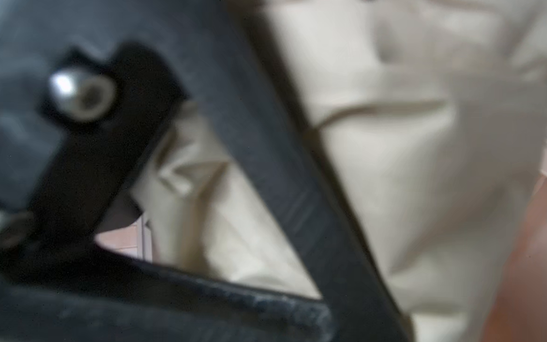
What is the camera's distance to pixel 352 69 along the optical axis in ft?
0.144

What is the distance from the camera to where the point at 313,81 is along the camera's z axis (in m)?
0.045

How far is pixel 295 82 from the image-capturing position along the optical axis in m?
0.046

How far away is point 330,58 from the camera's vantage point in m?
0.045

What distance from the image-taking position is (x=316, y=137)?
4.7 cm

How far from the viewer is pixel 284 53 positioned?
0.047 meters

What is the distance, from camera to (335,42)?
1.77 inches
